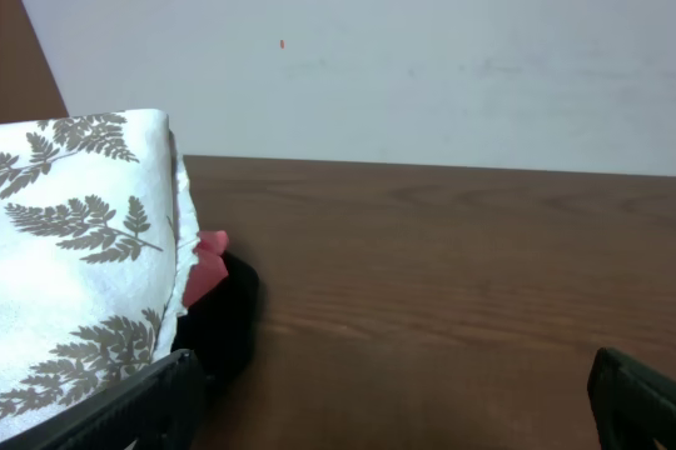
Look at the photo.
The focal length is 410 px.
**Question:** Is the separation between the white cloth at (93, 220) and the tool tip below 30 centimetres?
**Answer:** yep

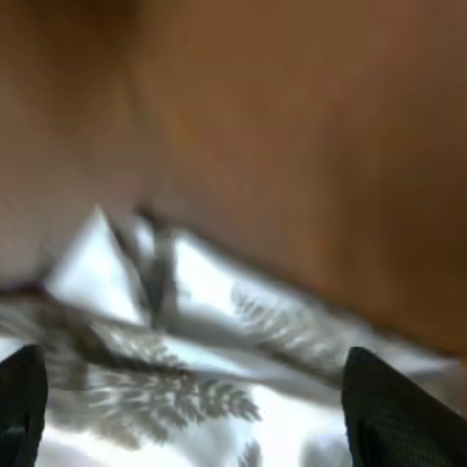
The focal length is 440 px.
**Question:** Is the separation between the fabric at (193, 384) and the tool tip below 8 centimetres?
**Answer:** nope

